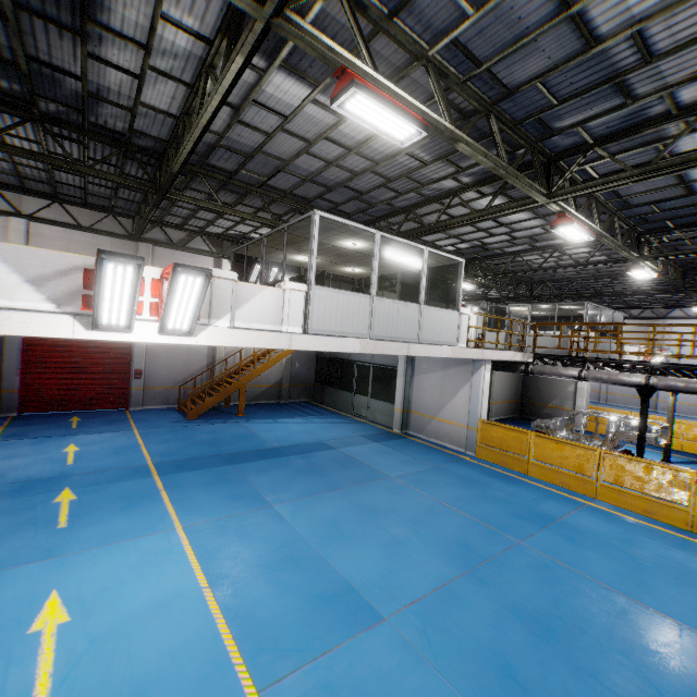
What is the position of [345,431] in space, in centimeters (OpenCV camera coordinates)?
(-12, 377, 1575)

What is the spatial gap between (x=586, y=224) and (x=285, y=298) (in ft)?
30.1

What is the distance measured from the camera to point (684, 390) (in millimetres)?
11062

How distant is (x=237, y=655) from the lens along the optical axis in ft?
14.6

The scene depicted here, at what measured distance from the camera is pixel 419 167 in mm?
9820

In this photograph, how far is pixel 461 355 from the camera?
1222cm

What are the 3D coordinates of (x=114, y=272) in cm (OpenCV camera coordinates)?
(-357, -116, 532)

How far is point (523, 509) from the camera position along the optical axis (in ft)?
30.4

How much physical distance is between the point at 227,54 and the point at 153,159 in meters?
6.66

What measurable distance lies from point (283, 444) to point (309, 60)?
1134 cm

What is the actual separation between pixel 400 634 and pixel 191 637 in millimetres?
2859

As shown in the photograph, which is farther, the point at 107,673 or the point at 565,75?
the point at 565,75

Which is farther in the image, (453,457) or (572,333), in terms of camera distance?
(572,333)

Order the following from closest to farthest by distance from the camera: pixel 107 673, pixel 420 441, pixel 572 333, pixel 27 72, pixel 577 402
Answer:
1. pixel 107 673
2. pixel 27 72
3. pixel 420 441
4. pixel 572 333
5. pixel 577 402

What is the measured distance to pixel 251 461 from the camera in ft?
36.9

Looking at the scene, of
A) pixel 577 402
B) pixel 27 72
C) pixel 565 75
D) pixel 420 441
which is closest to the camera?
pixel 565 75

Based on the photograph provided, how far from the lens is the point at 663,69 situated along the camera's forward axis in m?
6.00

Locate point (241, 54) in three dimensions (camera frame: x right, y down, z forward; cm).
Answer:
(-151, -414, 491)

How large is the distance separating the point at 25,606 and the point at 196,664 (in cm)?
282

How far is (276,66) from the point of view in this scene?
6.52 m

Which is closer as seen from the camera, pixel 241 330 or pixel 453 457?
pixel 241 330

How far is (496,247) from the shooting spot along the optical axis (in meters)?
17.0

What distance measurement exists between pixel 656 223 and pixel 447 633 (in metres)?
15.1
